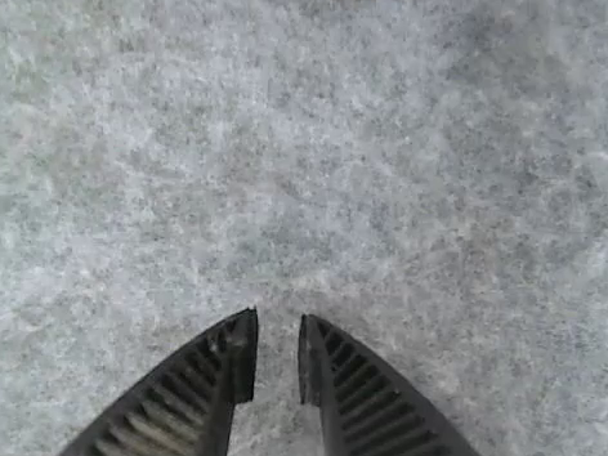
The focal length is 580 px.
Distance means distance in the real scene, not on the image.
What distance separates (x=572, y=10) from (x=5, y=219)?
0.490 feet

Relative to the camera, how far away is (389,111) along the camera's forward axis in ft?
0.477

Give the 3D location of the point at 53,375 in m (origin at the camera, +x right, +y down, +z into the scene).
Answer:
(-0.057, 0.034, 0.134)

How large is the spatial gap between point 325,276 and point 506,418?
0.184ft

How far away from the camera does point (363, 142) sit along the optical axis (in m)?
0.144

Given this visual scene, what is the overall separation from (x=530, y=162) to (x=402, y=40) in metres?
0.045

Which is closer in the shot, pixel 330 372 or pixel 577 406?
pixel 330 372

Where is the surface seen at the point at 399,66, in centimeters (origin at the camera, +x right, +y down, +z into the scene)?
(2.4, -4.1, 14.7)

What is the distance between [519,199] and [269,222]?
0.206ft

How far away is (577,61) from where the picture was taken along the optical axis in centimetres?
14.9

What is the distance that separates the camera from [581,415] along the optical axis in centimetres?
14.1

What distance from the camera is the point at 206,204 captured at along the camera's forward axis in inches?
5.51

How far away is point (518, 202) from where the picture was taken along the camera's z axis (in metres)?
0.144

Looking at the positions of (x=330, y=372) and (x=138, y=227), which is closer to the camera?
(x=330, y=372)

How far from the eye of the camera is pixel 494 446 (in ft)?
0.454

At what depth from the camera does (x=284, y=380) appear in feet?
0.447

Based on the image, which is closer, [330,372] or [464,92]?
[330,372]

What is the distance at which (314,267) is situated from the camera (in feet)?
0.458

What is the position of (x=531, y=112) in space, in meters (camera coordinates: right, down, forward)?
(0.058, -0.029, 0.147)

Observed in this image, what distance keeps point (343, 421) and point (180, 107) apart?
85 millimetres

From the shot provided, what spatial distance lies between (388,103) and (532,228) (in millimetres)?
48
